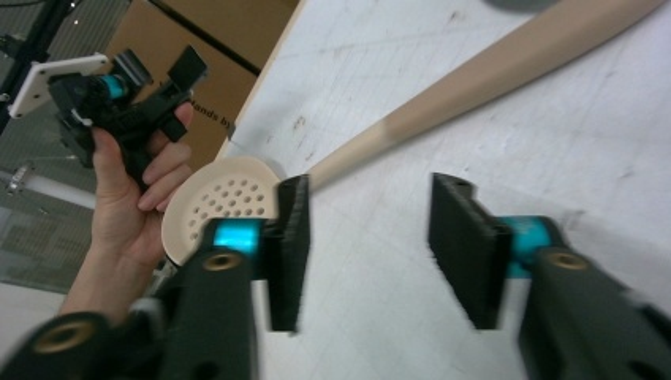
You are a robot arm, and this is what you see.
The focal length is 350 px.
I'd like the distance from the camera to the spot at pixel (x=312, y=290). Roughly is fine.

20cm

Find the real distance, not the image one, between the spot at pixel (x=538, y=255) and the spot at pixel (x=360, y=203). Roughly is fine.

14cm

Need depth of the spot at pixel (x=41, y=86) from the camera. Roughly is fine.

29cm

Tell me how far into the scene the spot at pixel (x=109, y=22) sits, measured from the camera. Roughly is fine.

225cm

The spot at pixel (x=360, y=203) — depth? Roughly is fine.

20cm

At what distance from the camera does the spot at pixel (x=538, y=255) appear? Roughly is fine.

7cm

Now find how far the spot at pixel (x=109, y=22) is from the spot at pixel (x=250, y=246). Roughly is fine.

285cm

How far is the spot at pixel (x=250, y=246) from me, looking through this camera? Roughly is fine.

8cm

